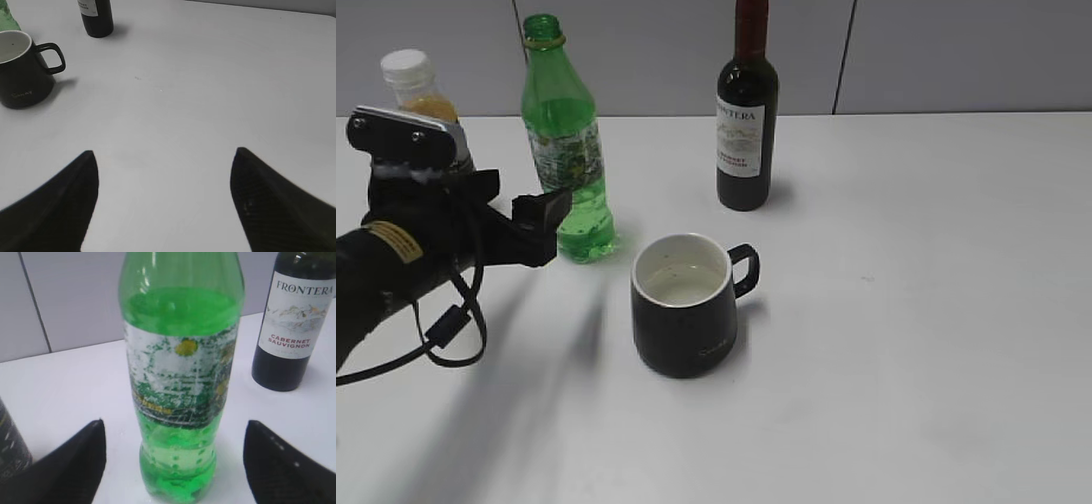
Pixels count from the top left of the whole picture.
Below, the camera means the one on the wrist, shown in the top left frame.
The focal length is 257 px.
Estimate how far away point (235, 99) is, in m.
0.427
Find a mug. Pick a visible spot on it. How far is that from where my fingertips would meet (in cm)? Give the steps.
Where the fingertips would meet: at (166, 170), depth ≈ 12.1 cm
Mug: at (23, 70), depth ≈ 36.2 cm
Ahead = object depth - fingertip depth = 36.2 - 12.1 = 24.1 cm
Right of the fingertips ≈ -20.1 cm
Down from the fingertips ≈ -9.0 cm
Total distance = √(ahead² + right² + down²) = √(24.1² + (-20.1)² + (-9.0)²) = 32.6 cm
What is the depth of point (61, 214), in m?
0.080
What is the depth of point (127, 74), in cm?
46.2
